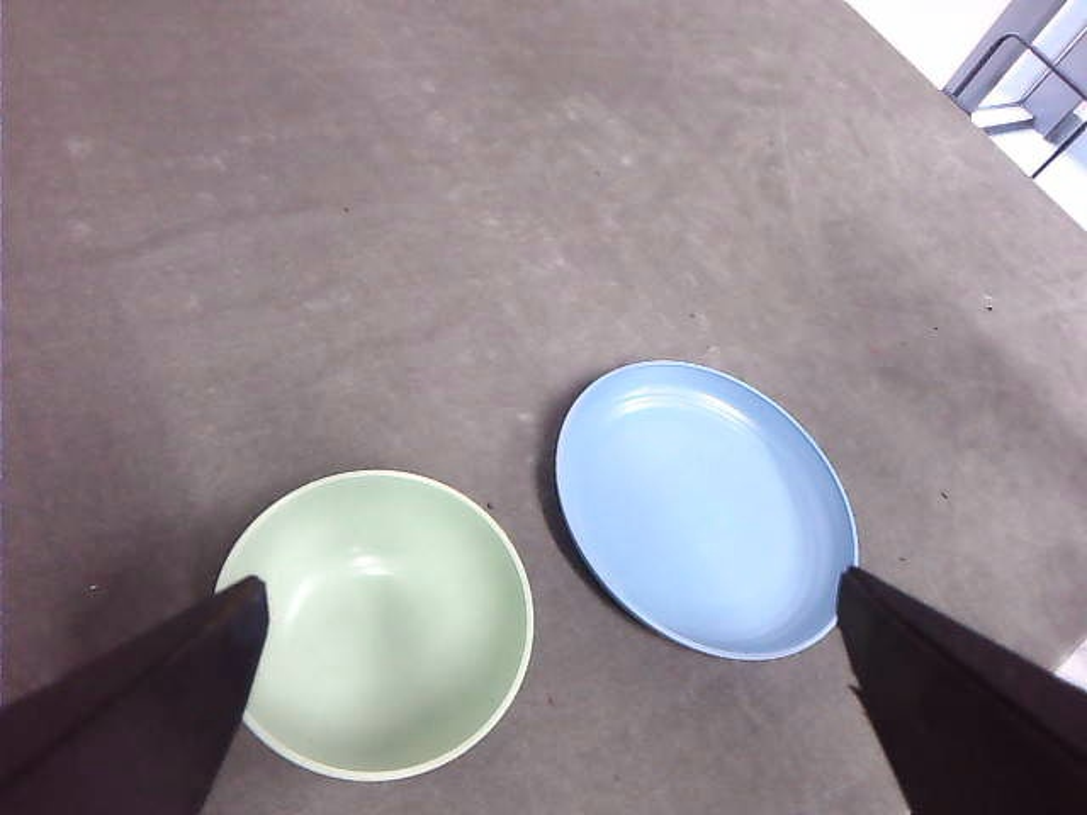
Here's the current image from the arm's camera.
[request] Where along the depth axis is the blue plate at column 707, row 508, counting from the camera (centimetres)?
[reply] ~48.4 centimetres
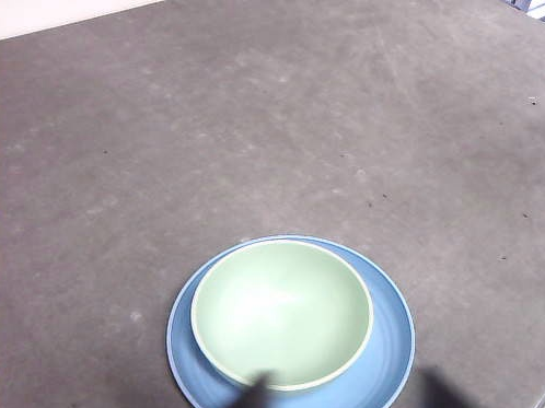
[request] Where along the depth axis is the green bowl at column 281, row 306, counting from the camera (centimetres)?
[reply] ~43.7 centimetres
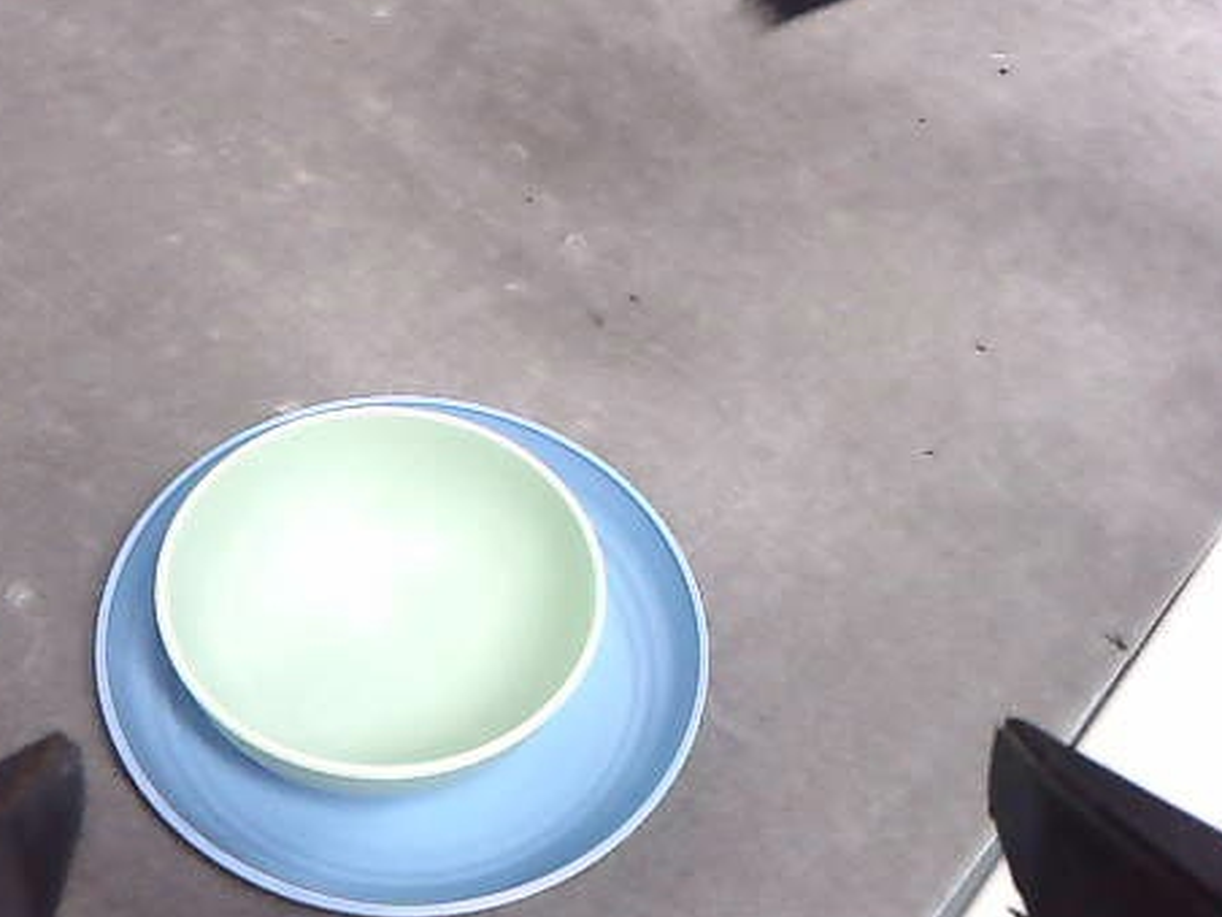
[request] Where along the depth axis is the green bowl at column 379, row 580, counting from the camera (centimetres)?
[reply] ~43.9 centimetres
